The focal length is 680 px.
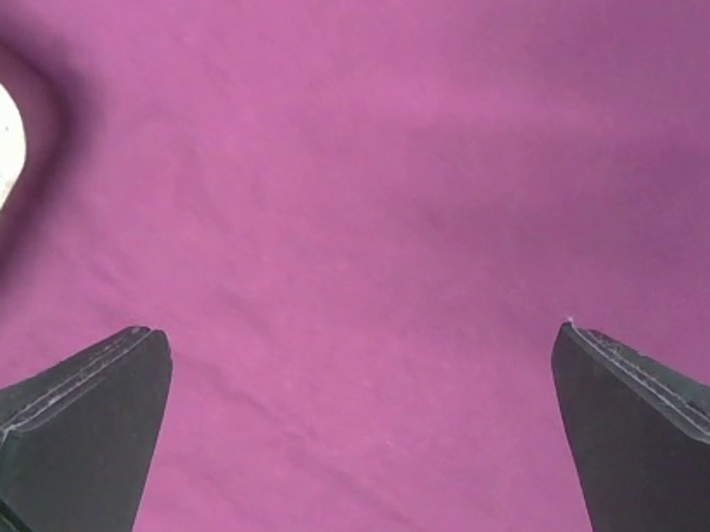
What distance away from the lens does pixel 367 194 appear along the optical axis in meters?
0.288

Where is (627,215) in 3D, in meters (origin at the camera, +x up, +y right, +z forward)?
(0.020, 0.110, 0.271)

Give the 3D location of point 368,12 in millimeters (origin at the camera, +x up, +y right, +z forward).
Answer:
(100, 5, 265)

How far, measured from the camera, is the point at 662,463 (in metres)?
0.097

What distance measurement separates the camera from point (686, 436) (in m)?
0.089

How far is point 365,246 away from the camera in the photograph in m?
0.296

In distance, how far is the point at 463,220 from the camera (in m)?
0.284

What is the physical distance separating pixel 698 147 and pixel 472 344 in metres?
0.123

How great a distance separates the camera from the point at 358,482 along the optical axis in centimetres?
33.6

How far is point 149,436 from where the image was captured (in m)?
0.139

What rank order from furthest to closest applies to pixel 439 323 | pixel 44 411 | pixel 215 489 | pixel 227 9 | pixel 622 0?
pixel 215 489 → pixel 439 323 → pixel 227 9 → pixel 622 0 → pixel 44 411

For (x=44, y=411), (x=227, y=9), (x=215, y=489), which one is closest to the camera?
(x=44, y=411)

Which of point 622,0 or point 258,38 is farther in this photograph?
point 258,38

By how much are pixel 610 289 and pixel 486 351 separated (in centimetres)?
6.0

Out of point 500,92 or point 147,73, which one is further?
point 147,73

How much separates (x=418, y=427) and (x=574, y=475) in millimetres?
76

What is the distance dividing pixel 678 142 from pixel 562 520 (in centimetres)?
18.5

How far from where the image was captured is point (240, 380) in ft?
1.076

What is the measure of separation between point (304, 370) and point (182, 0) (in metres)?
0.173

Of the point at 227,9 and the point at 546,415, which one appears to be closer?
the point at 227,9

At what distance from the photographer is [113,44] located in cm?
28.8

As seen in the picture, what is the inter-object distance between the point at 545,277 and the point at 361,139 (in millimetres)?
97

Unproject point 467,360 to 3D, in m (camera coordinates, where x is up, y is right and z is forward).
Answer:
(-0.043, 0.050, 0.305)
